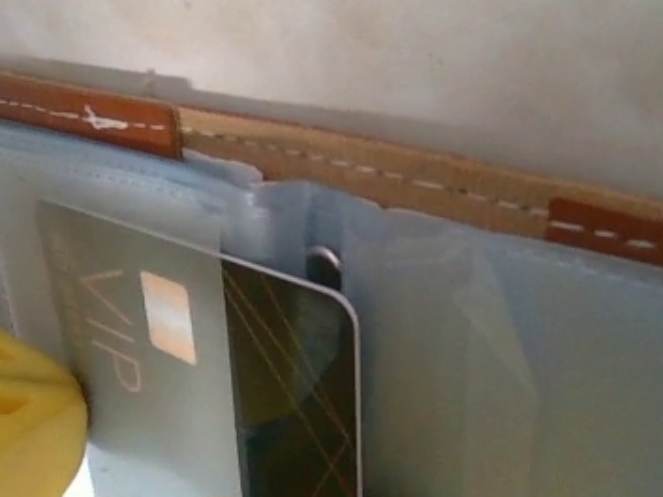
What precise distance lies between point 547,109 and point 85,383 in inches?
3.04

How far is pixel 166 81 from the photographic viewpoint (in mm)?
88

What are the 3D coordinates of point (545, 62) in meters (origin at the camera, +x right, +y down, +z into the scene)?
(0.018, -0.016, 0.065)

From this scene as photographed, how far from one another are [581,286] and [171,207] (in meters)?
0.04

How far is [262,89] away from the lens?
0.267 ft

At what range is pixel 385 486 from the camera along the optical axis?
0.281 ft

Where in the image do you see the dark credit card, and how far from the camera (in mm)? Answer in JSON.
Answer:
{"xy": [299, 361], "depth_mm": 79}

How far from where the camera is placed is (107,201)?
3.56 inches

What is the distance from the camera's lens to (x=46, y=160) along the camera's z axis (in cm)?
9.5

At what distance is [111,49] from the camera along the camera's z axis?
0.297 ft

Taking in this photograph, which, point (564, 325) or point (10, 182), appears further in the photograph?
point (10, 182)

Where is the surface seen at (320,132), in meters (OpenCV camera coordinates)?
(-0.001, -0.012, 0.078)

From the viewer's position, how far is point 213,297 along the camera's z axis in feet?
0.28

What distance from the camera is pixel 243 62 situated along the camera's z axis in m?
0.08

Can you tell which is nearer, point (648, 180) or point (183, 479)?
point (648, 180)
